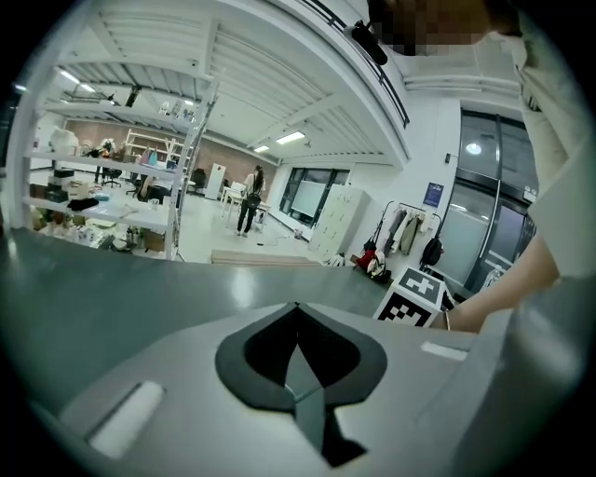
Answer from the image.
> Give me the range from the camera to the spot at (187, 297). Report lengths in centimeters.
78.1 cm from the camera.
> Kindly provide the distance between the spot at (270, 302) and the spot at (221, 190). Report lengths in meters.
About 6.094 m.
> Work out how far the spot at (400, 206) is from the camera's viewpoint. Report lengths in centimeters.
237.1 cm, roughly.
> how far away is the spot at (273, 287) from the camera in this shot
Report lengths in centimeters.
It's roughly 129.8 cm from the lens.
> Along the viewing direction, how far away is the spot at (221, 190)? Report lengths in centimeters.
Somewhere near 561.9 cm.
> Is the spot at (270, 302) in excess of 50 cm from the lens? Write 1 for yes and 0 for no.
1
